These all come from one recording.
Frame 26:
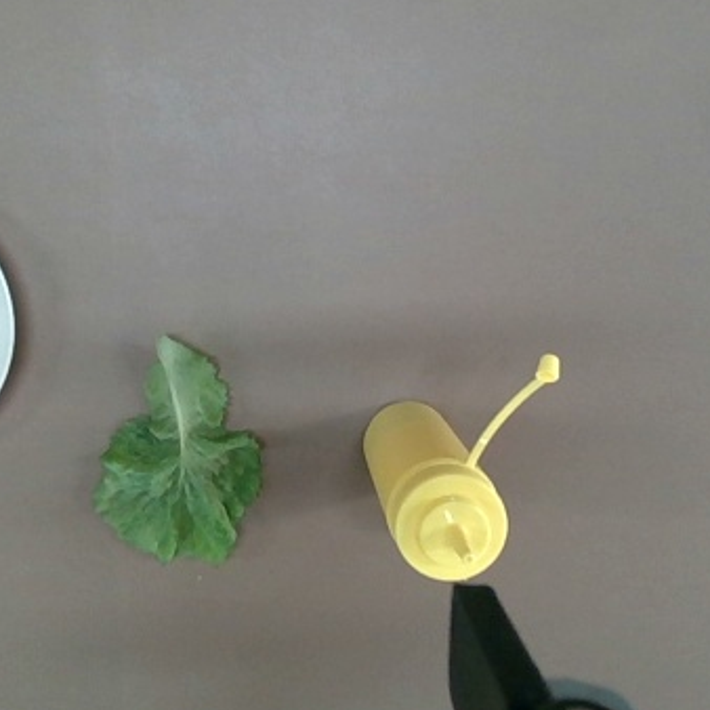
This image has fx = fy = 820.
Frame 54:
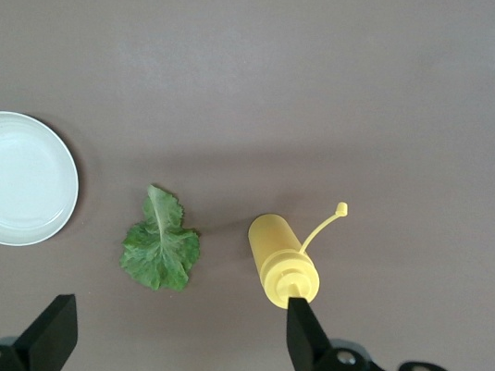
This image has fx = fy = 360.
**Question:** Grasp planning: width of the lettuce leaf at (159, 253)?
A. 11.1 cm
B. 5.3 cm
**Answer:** A

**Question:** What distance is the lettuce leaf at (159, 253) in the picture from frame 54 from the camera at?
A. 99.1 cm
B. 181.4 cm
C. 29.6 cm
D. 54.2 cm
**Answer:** D

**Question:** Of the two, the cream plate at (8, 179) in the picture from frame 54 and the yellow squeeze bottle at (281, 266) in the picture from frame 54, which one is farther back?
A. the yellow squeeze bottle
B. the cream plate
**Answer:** B

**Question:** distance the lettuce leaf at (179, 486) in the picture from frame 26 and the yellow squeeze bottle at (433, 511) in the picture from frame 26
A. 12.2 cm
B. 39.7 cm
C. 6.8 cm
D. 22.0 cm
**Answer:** D

